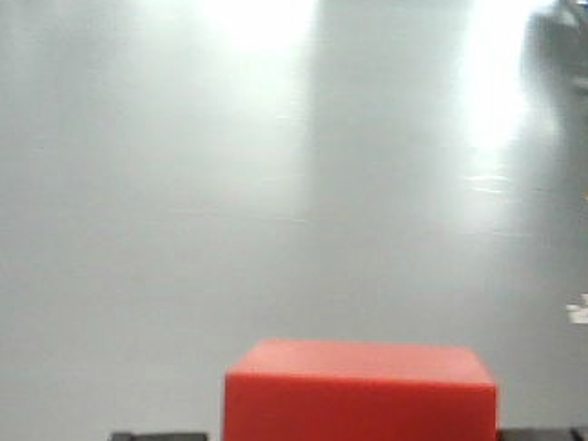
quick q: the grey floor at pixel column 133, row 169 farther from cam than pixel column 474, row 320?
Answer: Yes
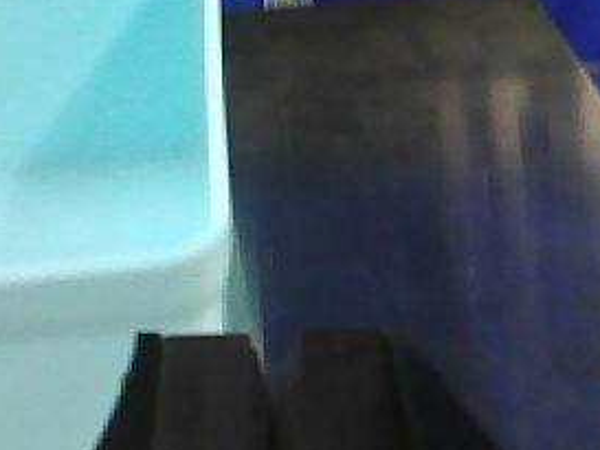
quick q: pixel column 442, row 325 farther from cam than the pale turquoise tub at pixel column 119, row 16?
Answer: No
